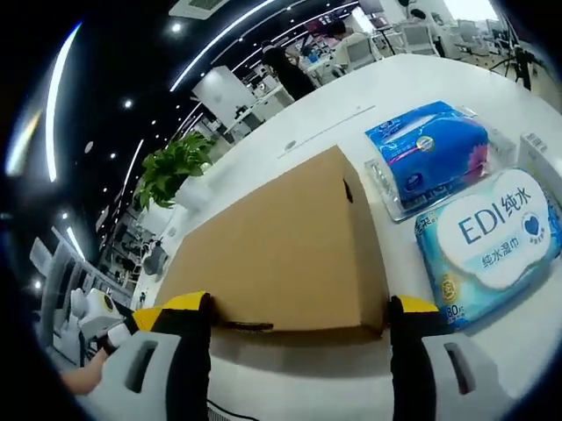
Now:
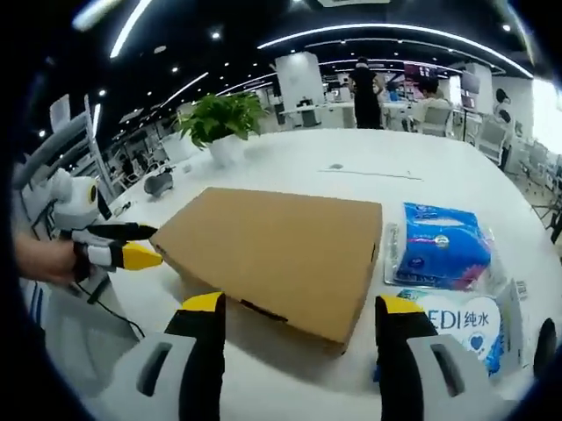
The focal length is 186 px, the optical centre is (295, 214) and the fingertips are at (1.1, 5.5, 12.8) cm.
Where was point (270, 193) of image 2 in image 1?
[236, 203]
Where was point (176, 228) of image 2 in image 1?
[170, 283]
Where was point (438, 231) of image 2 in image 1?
[415, 135]
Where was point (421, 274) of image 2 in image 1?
[427, 191]
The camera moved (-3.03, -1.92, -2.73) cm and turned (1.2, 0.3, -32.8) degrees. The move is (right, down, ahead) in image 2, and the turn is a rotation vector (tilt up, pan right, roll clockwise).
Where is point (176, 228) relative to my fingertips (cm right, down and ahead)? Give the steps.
In image 1: (170, 283)
Lens distortion: too large to triangulate
Depth by eye ≈ 22.6 cm
Right of the camera ≈ -17.1 cm
Down from the camera ≈ 2.0 cm
From the fingertips = (right, down, depth) - fingertips = (-17.1, 2.0, 22.6) - (1.1, 5.5, 12.8) = (-18.2, -3.5, 9.8) cm
Between the fingers? no
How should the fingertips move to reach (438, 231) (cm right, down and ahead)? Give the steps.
In image 1: (415, 135)
Lens distortion: too large to triangulate
Depth by eye ≈ 17.6 cm
Right of the camera ≈ 17.5 cm
Down from the camera ≈ 2.0 cm
From the fingertips = (right, down, depth) - fingertips = (17.5, 2.0, 17.6) - (1.1, 5.5, 12.8) = (16.4, -3.5, 4.8) cm
Between the fingers? no
